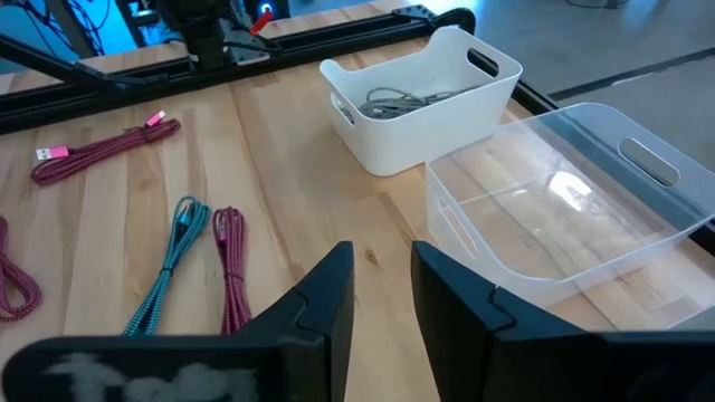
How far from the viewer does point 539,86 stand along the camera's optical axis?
192.0cm

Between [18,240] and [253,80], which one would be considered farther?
[253,80]

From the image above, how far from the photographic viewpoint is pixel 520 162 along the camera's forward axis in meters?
0.400

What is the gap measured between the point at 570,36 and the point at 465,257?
2.627 metres

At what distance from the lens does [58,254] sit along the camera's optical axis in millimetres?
343

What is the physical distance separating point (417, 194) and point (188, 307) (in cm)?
23.6

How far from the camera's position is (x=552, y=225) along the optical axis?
343 mm

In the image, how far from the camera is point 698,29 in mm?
2261

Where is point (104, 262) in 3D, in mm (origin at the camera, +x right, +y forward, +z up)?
(-233, 334, -59)

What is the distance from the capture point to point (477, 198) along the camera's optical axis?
0.368 metres

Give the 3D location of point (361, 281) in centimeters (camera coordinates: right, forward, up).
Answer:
(0.5, 31.2, -7.1)

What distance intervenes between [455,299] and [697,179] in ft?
1.066

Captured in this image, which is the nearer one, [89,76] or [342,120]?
[342,120]

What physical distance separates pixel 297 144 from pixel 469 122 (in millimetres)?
199

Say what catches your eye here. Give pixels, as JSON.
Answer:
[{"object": "grey cable", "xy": [397, 103]}, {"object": "white bin", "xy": [430, 101]}]

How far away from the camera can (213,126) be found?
0.469 m

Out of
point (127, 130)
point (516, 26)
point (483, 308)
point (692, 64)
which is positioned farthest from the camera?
point (516, 26)

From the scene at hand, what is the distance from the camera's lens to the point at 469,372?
0.228ft
